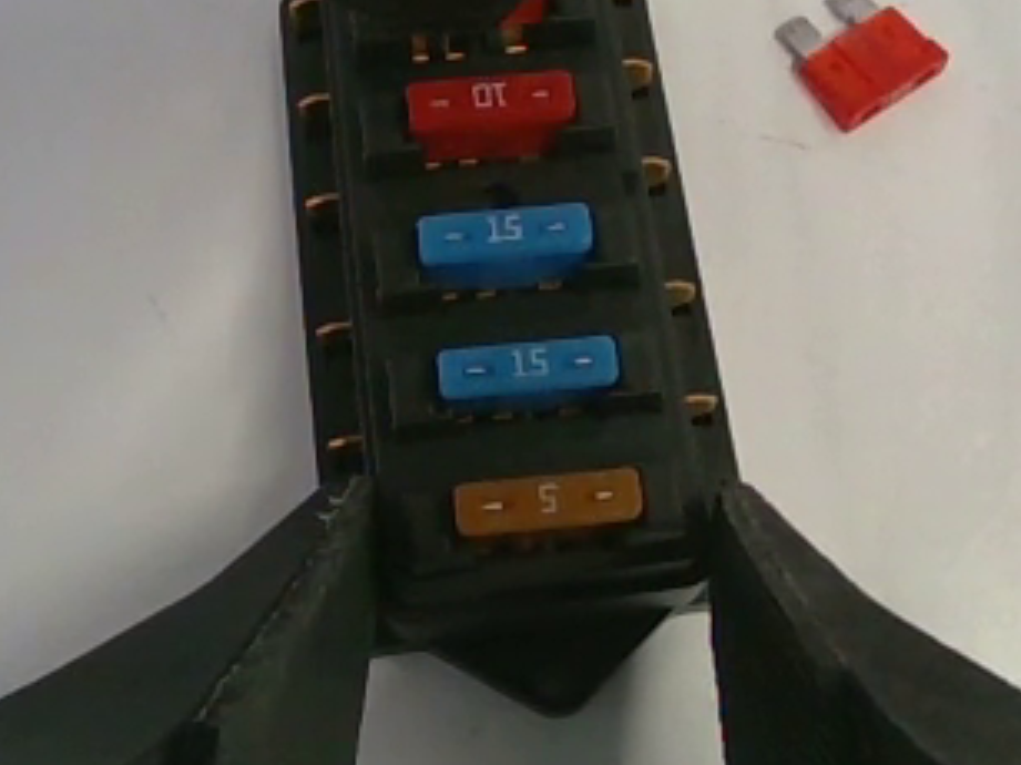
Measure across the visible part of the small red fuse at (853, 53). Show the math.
Physical size ≈ 1.8 cm
Opposite edges: (805, 85), (906, 20)
Size in pixels = √((906 - 805)² + (85 - 20)²) = 120 px
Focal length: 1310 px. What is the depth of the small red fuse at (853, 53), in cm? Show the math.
Distance from the camera = focal length × physical size / size in pixels = 1310 × 1.8 / 120 = 19.6 cm
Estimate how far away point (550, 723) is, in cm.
16.1
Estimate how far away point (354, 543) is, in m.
0.13
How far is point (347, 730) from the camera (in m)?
0.13
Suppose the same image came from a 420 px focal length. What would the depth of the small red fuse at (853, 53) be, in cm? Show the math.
Distance from the camera = focal length × physical size / size in pixels = 420 × 1.8 / 120 = 6.3 cm
